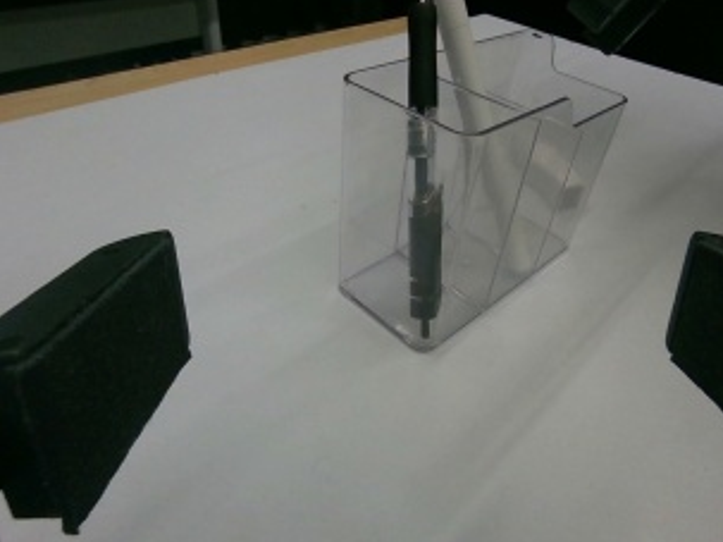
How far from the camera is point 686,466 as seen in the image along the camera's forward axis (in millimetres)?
184

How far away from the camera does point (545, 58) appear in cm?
25.3

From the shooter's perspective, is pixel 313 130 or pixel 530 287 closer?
pixel 530 287

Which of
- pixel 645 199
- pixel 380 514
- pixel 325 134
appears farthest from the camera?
pixel 325 134

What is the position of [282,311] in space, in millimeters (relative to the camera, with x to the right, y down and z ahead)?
(-35, 18, 237)

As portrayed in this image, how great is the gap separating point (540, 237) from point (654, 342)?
2.81 inches

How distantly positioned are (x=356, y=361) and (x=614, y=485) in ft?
0.35

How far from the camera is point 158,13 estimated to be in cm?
168.0

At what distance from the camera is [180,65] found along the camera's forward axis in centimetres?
51.5

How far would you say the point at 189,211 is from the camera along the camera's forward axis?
0.966 feet

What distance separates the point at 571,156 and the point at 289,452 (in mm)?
164

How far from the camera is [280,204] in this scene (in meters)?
0.30

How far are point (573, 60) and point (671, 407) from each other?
45.7cm

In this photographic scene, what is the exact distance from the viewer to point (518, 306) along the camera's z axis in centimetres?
24.6

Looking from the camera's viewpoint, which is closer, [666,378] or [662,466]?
[662,466]

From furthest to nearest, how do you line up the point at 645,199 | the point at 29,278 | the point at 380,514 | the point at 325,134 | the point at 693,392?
1. the point at 325,134
2. the point at 645,199
3. the point at 29,278
4. the point at 693,392
5. the point at 380,514

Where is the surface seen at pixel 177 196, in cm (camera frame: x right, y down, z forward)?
(-10.6, -4.3, 30.5)

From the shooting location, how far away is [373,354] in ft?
0.72

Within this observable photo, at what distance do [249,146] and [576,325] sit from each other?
240mm

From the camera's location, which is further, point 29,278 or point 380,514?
point 29,278

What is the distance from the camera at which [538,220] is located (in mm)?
229

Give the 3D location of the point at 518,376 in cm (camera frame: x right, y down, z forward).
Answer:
(6.6, 4.4, 21.4)

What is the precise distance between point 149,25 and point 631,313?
1.83 metres
